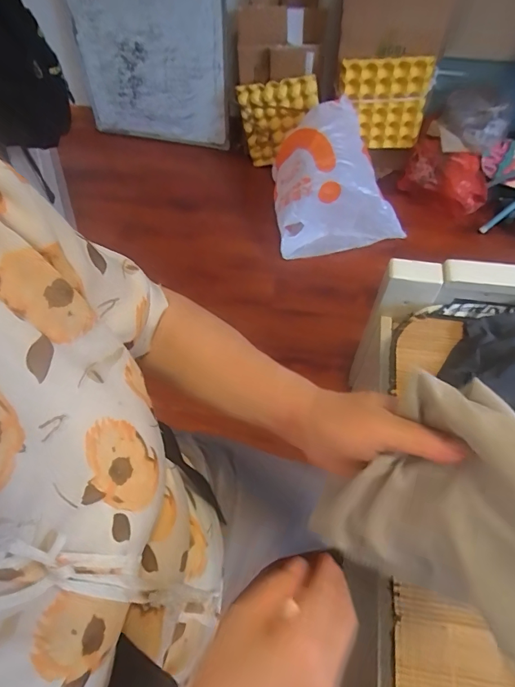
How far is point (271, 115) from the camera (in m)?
1.540
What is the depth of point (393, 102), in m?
1.435
